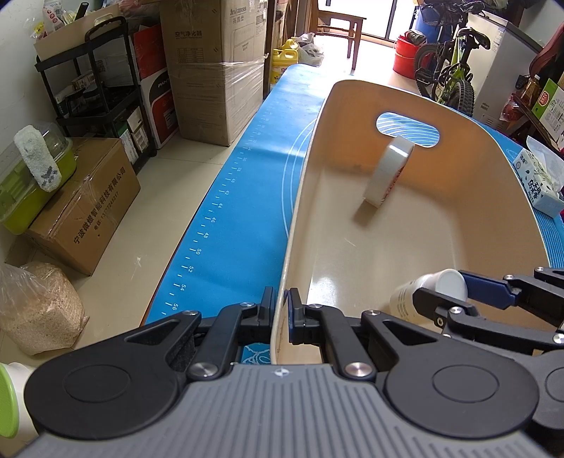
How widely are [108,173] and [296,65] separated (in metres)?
0.61

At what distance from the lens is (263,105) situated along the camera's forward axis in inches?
15.66

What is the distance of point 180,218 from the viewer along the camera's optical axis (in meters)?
0.79

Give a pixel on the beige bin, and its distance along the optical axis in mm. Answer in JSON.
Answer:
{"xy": [494, 183], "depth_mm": 207}

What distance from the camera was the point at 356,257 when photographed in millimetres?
248

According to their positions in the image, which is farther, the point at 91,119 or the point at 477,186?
the point at 91,119

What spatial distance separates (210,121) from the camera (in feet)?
3.00

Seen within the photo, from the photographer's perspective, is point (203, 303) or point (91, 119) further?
point (91, 119)

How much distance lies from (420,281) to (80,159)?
0.90 meters

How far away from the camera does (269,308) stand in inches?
4.59

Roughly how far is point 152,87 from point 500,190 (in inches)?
40.31

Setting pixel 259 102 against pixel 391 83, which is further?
pixel 391 83

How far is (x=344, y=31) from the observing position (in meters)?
1.55

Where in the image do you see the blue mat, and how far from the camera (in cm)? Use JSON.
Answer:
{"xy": [226, 211], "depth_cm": 27.1}

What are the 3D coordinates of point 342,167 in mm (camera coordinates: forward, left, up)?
(306, -72, 76)

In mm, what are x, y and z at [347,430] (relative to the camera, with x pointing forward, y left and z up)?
(37, -12, -37)

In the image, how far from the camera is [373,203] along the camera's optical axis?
0.888ft

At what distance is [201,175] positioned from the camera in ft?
2.98

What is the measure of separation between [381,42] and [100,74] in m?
2.81
